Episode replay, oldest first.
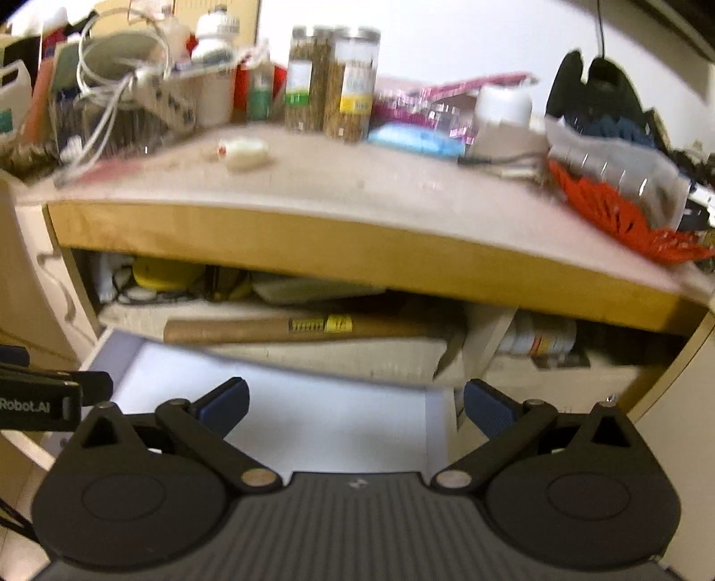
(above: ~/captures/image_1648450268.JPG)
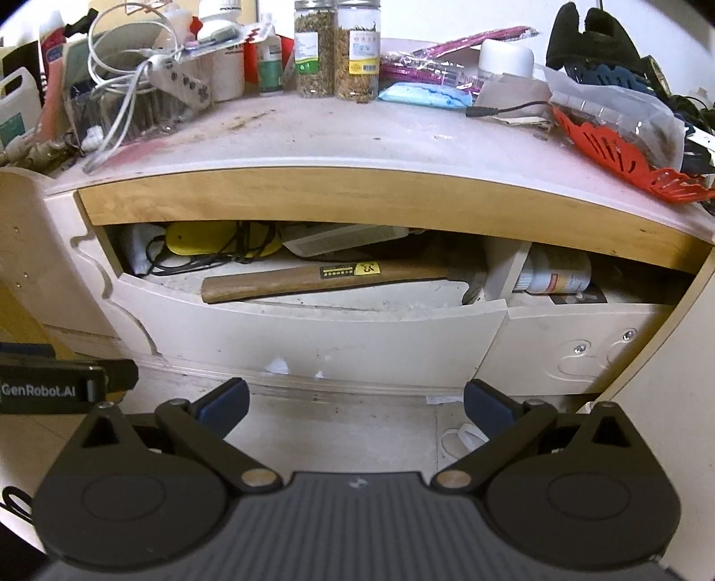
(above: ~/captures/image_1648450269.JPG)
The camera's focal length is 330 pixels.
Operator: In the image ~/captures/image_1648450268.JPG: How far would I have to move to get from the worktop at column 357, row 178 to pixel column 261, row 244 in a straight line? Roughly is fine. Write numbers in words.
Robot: four inches
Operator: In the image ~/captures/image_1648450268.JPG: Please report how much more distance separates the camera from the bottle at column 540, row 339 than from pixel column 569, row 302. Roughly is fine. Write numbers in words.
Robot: four inches
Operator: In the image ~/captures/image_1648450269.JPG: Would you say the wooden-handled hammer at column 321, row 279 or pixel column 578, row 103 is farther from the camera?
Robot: the wooden-handled hammer at column 321, row 279
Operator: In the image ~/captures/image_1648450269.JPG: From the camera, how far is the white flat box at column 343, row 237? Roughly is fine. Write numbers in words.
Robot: fourteen inches
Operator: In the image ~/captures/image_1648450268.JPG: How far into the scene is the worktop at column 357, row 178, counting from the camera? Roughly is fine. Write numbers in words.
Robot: ten inches
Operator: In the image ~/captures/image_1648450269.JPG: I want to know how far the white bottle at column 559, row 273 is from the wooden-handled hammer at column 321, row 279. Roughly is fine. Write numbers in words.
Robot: eleven inches
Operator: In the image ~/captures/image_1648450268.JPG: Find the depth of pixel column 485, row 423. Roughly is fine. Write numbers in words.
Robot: four inches
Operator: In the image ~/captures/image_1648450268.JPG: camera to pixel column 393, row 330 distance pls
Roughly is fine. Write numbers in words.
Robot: fourteen inches
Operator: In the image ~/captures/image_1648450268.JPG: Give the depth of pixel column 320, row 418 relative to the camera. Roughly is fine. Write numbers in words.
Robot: fourteen inches
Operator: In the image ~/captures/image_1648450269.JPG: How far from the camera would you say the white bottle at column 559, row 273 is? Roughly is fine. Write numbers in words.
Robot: thirteen inches
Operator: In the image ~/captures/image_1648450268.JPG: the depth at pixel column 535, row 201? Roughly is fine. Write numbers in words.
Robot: eleven inches
